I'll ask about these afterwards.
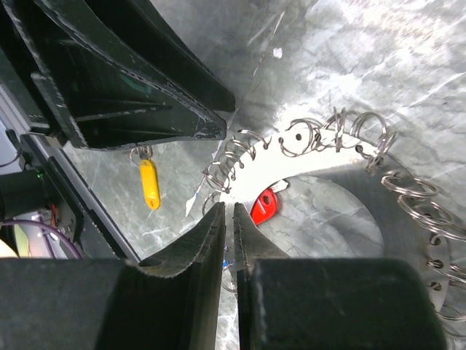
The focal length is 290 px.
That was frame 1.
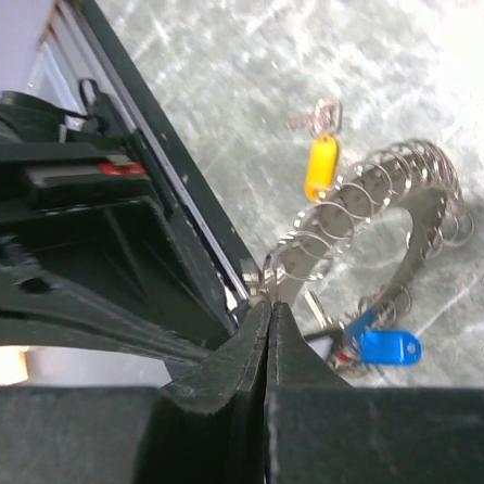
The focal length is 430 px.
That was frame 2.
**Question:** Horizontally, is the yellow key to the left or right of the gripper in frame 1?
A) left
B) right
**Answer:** A)

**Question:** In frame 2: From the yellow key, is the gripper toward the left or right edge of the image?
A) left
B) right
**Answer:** A)

